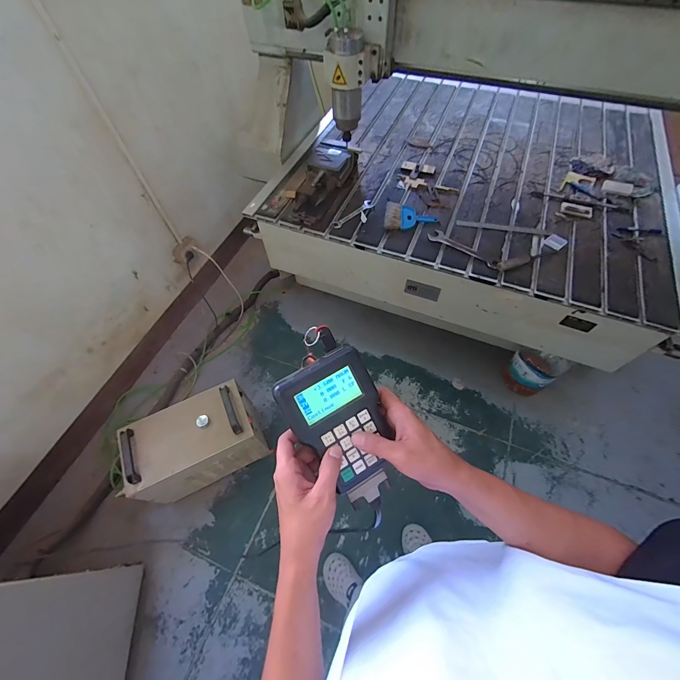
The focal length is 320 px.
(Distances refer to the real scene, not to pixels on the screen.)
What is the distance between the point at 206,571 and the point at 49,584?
1.662ft

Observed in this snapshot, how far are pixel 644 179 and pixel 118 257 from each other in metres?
2.114

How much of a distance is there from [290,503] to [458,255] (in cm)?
97.0

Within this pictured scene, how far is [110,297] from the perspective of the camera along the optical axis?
140.8 cm

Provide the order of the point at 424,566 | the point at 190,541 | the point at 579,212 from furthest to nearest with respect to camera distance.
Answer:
1. the point at 190,541
2. the point at 579,212
3. the point at 424,566

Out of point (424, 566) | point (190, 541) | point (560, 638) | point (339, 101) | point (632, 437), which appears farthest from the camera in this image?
point (632, 437)

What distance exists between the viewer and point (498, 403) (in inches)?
64.13

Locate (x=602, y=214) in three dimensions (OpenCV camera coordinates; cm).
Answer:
(93.1, -44.6, 114.1)

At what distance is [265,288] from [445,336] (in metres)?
1.064

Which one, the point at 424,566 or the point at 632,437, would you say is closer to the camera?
the point at 424,566

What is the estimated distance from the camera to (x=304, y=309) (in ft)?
6.177

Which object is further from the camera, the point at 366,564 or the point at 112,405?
the point at 112,405

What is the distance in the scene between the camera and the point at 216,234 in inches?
76.92

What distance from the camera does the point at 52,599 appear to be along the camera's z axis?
0.928 meters

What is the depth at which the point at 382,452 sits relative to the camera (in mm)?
349

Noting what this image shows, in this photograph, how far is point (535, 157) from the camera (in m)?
1.361

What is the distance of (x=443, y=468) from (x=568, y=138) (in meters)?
1.732

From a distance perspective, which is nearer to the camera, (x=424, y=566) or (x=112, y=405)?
(x=424, y=566)

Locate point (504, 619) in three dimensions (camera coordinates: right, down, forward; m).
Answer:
(0.140, 0.238, 0.274)

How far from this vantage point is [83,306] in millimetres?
1314

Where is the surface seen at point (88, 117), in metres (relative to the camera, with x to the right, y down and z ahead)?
(-0.873, -0.773, 1.117)

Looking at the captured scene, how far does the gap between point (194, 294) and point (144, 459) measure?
101.8 centimetres

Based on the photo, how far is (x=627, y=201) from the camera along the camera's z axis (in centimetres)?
116.6
